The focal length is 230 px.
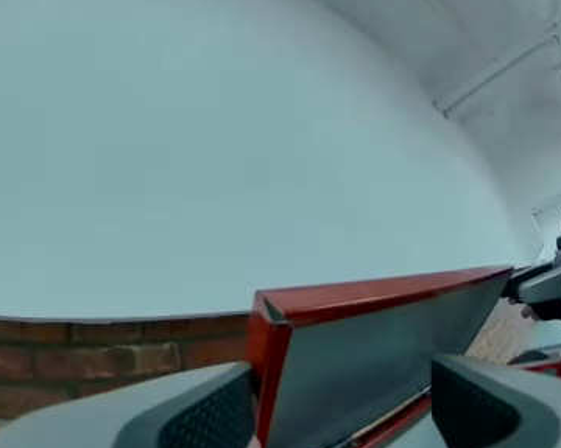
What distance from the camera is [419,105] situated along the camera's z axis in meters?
1.28

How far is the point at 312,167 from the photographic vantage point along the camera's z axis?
49.9 centimetres

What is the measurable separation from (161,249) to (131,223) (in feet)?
0.17

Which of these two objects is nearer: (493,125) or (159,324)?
(159,324)

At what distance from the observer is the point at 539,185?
1887 millimetres

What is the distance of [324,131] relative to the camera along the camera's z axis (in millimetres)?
581

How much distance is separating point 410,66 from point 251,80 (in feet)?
5.83

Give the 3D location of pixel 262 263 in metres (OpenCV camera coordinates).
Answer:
(-0.027, 0.058, 0.352)

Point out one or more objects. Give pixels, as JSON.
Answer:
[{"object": "lid", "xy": [376, 344]}]

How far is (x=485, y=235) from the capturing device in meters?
0.97

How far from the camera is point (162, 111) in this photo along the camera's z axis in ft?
1.27

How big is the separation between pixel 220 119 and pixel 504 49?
2525mm

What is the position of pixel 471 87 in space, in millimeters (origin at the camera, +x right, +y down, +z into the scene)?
(1424, -1150, 1337)

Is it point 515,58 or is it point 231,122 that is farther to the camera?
point 515,58

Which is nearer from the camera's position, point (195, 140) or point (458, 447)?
point (458, 447)

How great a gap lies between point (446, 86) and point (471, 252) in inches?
69.93

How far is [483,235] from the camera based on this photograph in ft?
3.14

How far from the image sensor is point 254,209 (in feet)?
1.27
